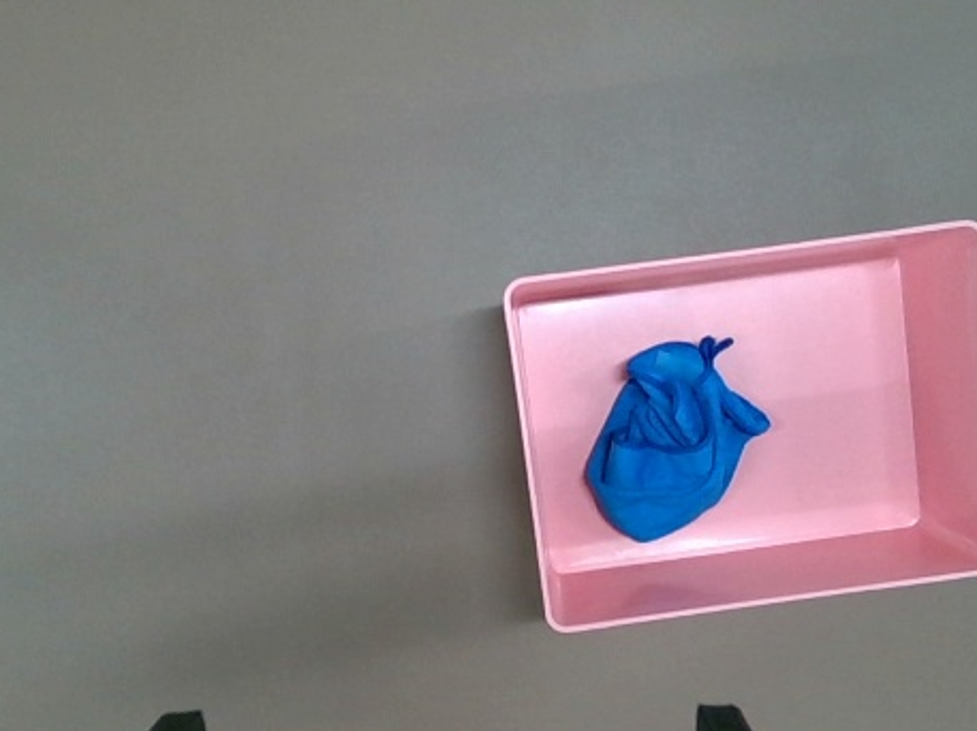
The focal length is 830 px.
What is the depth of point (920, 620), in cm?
66.6
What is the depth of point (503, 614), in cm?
66.3
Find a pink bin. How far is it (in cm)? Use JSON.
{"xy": [948, 398], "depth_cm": 59.6}
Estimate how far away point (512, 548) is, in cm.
65.7
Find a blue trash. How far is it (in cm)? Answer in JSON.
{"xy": [674, 441], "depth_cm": 61.1}
